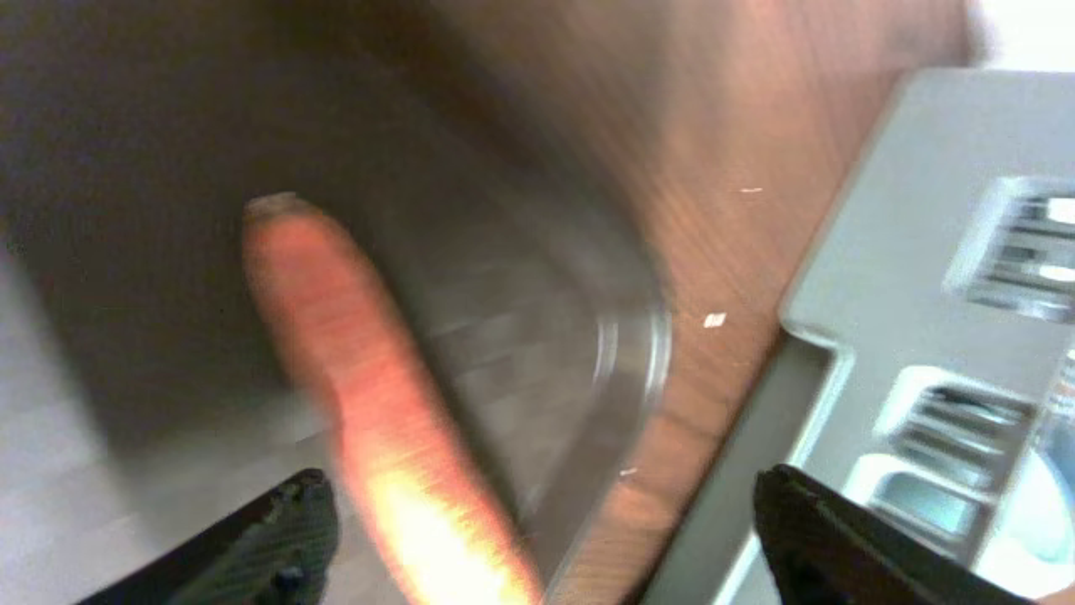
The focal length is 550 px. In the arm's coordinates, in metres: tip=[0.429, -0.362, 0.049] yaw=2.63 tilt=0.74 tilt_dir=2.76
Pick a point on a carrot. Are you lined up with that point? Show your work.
Carrot: at (434, 520)
Going straight down, the gripper lands at: (426, 410)
Error right in the picture ~ -0.003 m
Error up in the picture ~ -0.027 m
Picture right, in the arm's axes = (cos(yaw), sin(yaw)) = (cos(2.63), sin(2.63)) = (-0.872, 0.490)
Picture up, in the arm's axes = (-sin(yaw), cos(yaw)) = (-0.490, -0.872)
Move = error right * picture right + error up * picture up = -0.003 * (-0.872, 0.490) + (-0.027) * (-0.490, -0.872) = (0.016, 0.022) m
Goal = tip + move = (0.429, -0.362) + (0.016, 0.022) = (0.445, -0.340) m
Distance to move = sqrt(0.016**2 + 0.022**2) = 0.027 m
Lined up (within 0.02 m)? 0.027 >= 0.02, so no
